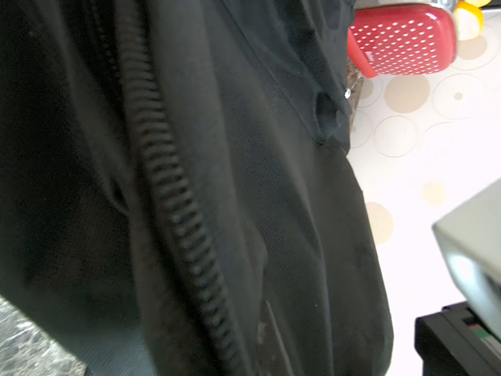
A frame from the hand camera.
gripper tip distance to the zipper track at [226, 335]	4cm
